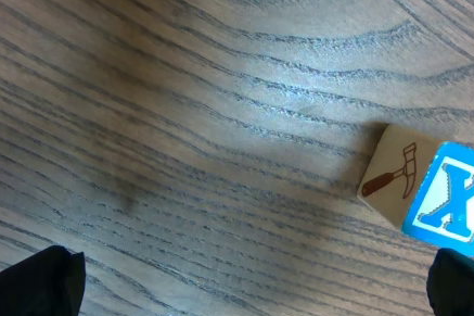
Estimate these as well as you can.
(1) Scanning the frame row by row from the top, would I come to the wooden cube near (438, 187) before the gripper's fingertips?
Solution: yes
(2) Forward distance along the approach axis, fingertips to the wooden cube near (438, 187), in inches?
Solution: approx. 0.7 in
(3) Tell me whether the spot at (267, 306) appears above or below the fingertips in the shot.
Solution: below
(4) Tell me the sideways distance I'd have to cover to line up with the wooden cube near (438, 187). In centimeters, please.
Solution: right: 5.9 cm
